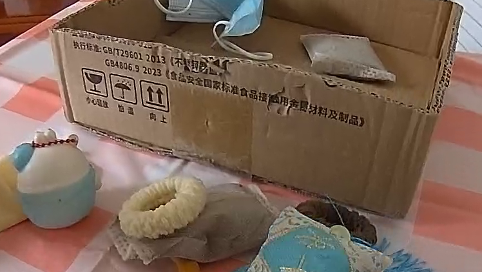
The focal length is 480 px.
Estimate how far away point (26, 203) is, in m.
0.24
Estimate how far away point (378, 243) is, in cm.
27.2
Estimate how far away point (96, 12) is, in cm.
32.4
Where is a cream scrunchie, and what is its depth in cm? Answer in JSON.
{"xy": [162, 207], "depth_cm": 22.8}
